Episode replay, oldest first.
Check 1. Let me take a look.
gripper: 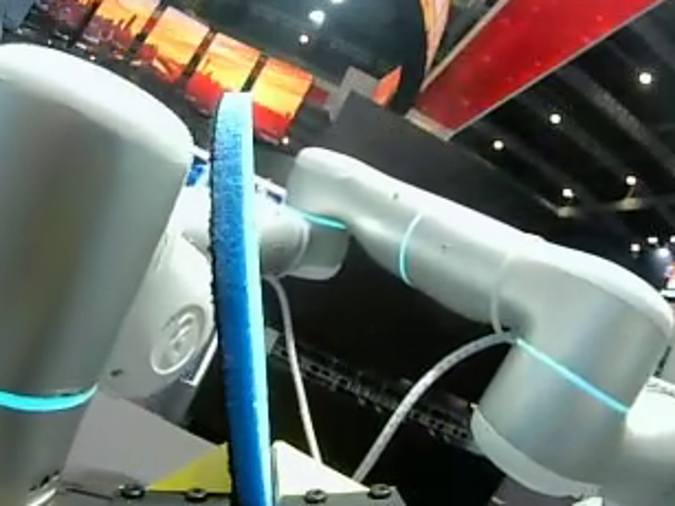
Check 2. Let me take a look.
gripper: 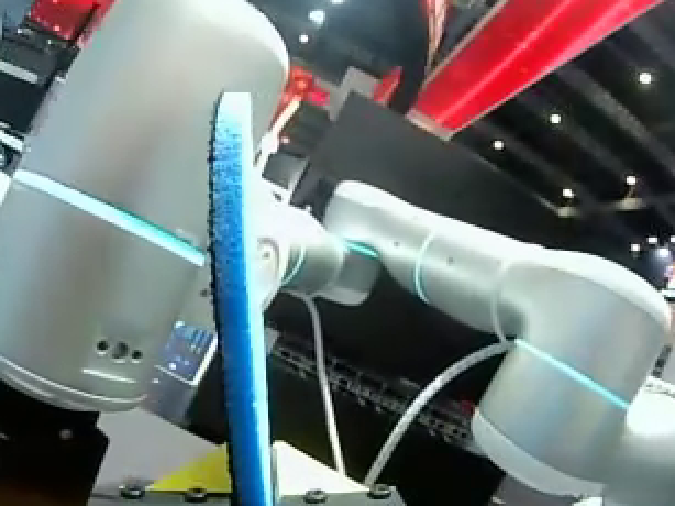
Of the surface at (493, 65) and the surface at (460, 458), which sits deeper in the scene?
I'd go with the surface at (493, 65).
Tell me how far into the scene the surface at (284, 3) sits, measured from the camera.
Estimated at 5.37 m.
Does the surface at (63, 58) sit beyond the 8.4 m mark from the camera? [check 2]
no
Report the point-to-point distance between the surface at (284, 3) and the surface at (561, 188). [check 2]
About 4.77 m.
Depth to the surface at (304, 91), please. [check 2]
Its depth is about 5.93 m.
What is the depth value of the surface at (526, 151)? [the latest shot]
I'd say 6.27 m.
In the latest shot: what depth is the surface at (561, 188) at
The depth is 6.54 m.
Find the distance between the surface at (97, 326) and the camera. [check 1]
0.14 m from the camera.
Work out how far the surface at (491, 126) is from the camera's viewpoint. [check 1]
6.09 m from the camera.
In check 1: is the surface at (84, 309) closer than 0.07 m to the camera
no
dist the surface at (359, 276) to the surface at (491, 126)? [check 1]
Somewhere around 4.55 m.
